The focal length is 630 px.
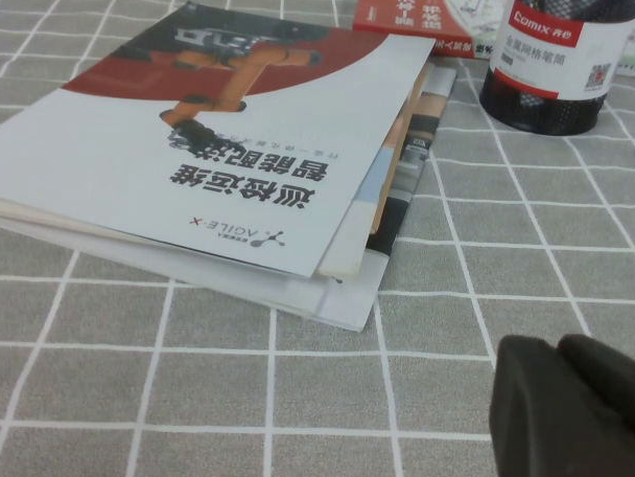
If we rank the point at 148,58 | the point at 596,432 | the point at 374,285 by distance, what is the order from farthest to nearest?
1. the point at 148,58
2. the point at 374,285
3. the point at 596,432

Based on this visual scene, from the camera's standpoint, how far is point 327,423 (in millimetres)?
249

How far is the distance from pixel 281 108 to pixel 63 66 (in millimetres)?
176

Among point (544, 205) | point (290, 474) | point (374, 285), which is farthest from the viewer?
point (544, 205)

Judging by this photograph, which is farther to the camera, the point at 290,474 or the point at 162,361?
the point at 162,361

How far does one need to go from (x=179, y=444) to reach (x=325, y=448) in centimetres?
5.5

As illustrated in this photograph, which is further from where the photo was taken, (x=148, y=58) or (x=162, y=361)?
(x=148, y=58)

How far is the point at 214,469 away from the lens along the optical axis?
230 mm

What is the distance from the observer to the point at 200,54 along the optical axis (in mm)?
464

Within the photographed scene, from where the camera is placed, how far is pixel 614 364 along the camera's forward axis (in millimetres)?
97

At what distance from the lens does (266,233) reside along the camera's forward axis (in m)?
0.305

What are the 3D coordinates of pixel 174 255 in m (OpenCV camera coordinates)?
(-0.070, 0.008, 0.308)

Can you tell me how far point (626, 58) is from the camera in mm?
513

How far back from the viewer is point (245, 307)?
0.961 ft

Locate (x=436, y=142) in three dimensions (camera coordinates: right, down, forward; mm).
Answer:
(78, -63, 419)

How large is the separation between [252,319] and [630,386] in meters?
0.211

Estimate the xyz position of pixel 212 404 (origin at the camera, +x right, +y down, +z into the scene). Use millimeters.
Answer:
(-42, 66, 251)

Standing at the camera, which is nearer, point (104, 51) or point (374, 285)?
point (374, 285)

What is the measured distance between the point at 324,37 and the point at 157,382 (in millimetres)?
333

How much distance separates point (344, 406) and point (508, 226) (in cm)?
15.8

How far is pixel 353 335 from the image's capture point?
284mm

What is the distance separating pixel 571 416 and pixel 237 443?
182 mm

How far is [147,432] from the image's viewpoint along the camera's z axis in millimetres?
240
